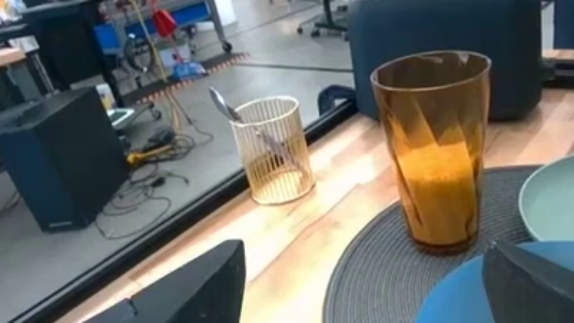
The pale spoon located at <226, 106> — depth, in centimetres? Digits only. 50.9
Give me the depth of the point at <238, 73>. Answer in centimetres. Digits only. 448.5
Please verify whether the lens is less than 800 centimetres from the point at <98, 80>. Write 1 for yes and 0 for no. 1
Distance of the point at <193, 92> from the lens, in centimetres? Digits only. 427.8
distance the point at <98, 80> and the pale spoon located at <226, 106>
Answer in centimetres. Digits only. 358.2
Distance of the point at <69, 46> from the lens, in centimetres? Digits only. 347.7
